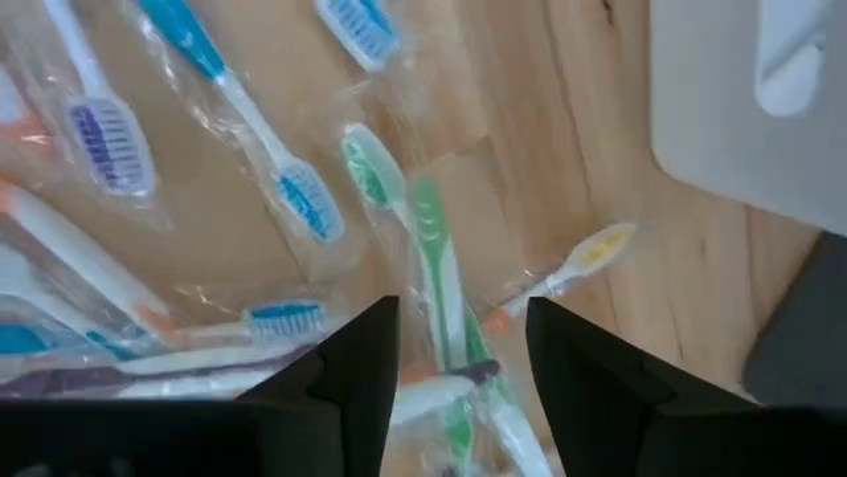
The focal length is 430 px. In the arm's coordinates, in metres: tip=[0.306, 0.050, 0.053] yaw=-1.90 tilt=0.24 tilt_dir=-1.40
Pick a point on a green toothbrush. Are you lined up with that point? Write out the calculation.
Green toothbrush: at (430, 252)
Going straight down, the gripper lands at: (415, 248)
Gap right in the image ≈ 0.006 m
Gap up in the image ≈ -0.002 m
Image right, in the arm's axes = (cos(yaw), sin(yaw)) = (cos(-1.90), sin(-1.90)) = (-0.323, -0.946)
Image up, in the arm's axes = (-sin(yaw), cos(yaw)) = (0.946, -0.323)
Move = gap right · image right + gap up · image up = 0.006 · (-0.323, -0.946) + (-0.002) · (0.946, -0.323) = (-0.004, -0.005) m
Goal = tip + move = (0.306, 0.050) + (-0.004, -0.005) = (0.302, 0.045) m
Distance to move = √((-0.004)² + (-0.005)²) = 0.006 m
Lined up (within 0.02 m)? 0.006 < 0.02, so yes
